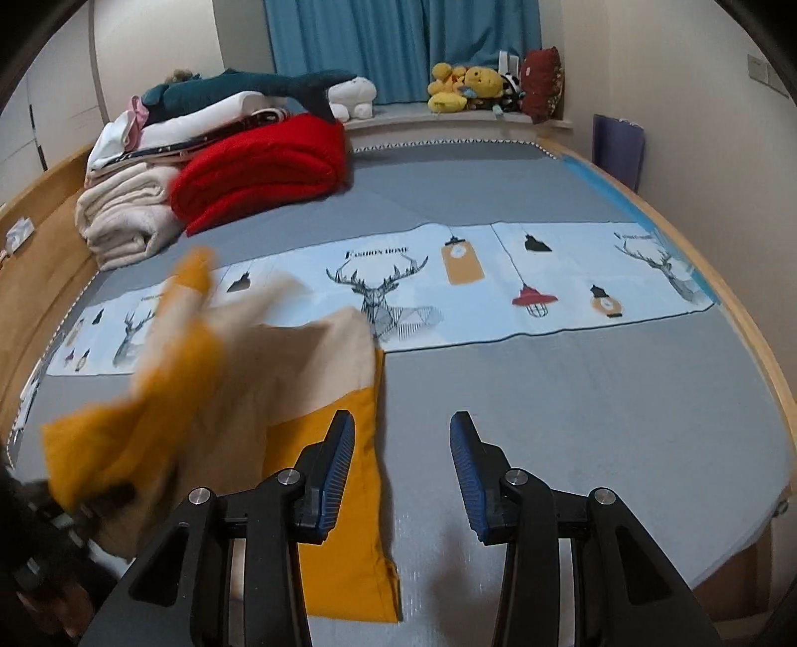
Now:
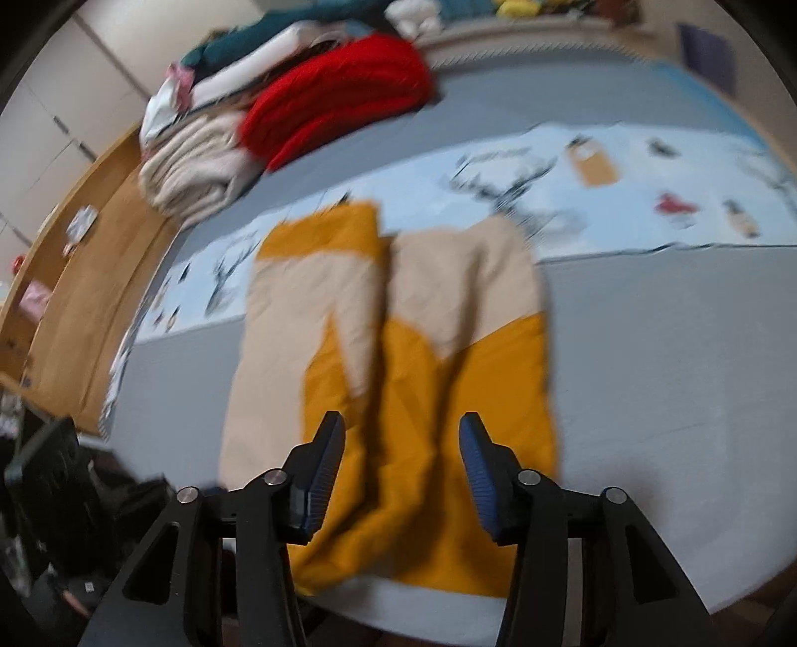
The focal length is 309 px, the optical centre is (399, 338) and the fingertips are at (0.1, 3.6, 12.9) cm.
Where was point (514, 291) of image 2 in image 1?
[350, 369]
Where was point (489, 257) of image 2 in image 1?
[332, 340]
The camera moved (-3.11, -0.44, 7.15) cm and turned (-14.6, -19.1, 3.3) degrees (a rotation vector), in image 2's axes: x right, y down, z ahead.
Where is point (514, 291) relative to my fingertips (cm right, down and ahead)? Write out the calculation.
Same point in image 1: (350, 369)
Lens distortion: too large to triangulate
Depth by eye ≈ 26.5 cm
Right of the camera ≈ 10.5 cm
Down from the camera ≈ -4.3 cm
From the fingertips = (right, down, depth) - fingertips = (10.5, -4.3, 26.5) - (0.1, 3.6, 12.9) = (10.4, -7.9, 13.6) cm
Between the fingers? no
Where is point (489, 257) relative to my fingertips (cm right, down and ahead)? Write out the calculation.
Same point in image 1: (332, 340)
Lens distortion: too large to triangulate
Depth by eye ≈ 28.3 cm
Right of the camera ≈ 8.7 cm
Down from the camera ≈ -7.8 cm
From the fingertips = (right, down, depth) - fingertips = (8.7, -7.8, 28.3) - (0.1, 3.6, 12.9) = (8.6, -11.4, 15.4) cm
Between the fingers? no
